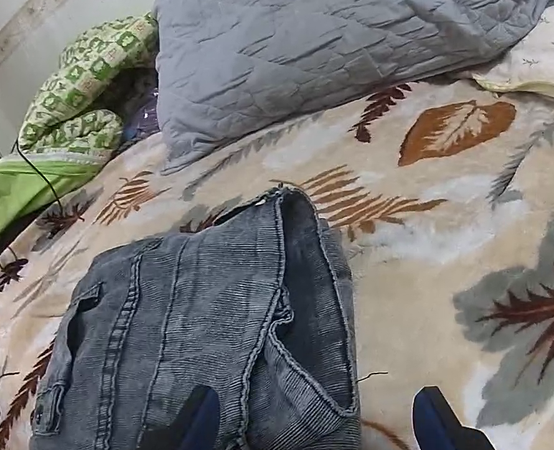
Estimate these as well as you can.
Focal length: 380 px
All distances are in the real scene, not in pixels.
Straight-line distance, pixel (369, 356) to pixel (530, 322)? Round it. 10cm.
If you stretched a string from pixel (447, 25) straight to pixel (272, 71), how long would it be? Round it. 24cm.
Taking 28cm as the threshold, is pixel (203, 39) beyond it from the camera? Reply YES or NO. YES.
